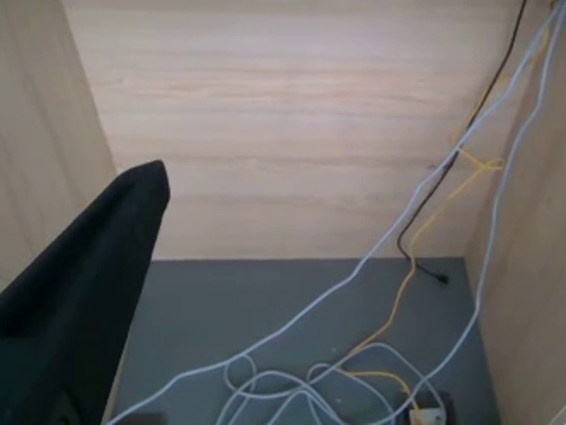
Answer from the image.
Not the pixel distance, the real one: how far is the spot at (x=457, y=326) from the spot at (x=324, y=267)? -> around 1.1 ft
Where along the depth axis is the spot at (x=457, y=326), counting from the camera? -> around 4.1 ft
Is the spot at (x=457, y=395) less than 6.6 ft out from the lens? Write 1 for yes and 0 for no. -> 1
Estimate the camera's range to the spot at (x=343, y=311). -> around 4.2 ft
